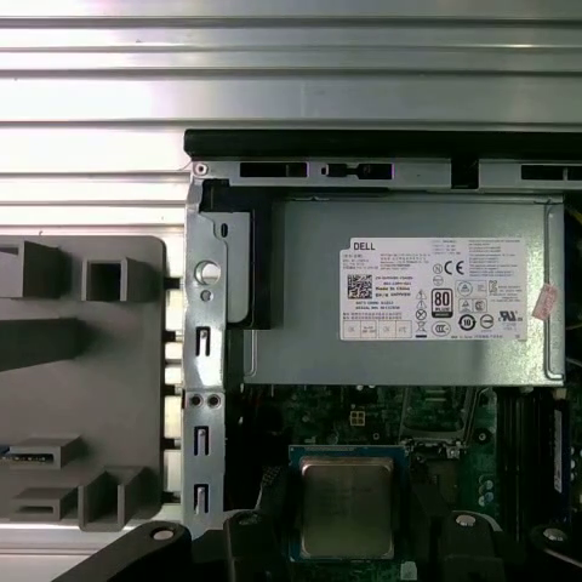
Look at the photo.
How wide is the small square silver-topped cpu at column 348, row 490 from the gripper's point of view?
28 mm.

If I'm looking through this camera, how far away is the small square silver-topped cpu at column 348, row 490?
149 mm.

